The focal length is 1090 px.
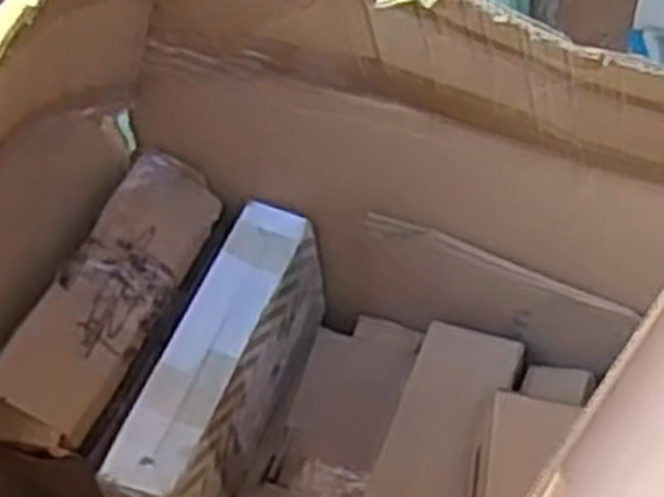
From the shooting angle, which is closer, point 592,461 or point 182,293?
point 592,461

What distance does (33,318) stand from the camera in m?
1.06

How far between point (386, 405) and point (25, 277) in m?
0.40

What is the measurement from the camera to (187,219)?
1143 millimetres

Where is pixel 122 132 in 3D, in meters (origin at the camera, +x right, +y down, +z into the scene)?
(-0.214, -0.119, 1.138)

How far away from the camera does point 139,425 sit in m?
1.06

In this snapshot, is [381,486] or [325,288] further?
[325,288]

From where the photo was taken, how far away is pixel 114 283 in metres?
1.09

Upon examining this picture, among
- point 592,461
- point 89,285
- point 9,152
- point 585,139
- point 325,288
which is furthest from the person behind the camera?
point 325,288

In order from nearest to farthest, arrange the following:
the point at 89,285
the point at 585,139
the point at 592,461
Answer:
the point at 592,461
the point at 585,139
the point at 89,285

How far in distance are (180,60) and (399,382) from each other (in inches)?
16.46

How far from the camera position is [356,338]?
1235 millimetres

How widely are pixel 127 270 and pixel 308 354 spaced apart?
0.27 m

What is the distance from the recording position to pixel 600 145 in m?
0.85

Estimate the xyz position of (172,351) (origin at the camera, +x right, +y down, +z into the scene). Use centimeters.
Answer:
(-15.8, 10.2, 109.5)

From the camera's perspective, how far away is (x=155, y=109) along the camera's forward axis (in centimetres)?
116.1

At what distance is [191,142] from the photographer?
1183mm

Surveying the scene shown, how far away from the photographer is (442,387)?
1.15m

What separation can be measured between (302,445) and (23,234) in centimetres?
37.1

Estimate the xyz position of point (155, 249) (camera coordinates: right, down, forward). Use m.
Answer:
(-0.177, 0.001, 1.116)

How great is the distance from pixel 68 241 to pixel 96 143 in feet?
0.33

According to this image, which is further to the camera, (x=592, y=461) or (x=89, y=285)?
(x=89, y=285)

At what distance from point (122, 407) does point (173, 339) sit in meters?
0.08
